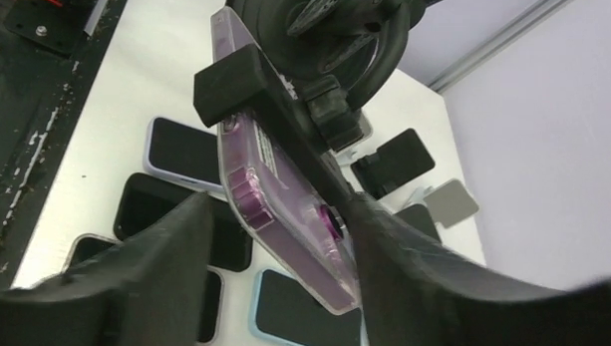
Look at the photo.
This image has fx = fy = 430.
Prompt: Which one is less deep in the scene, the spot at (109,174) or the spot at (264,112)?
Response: The spot at (264,112).

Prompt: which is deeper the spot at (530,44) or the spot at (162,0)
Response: The spot at (530,44).

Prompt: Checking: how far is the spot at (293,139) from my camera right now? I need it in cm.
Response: 14.4 cm.

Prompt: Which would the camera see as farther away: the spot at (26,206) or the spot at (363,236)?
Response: The spot at (26,206).

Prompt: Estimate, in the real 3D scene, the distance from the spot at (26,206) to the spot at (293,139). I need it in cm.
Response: 33.3 cm.

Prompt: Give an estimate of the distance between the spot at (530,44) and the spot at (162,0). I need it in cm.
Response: 72.4 cm.

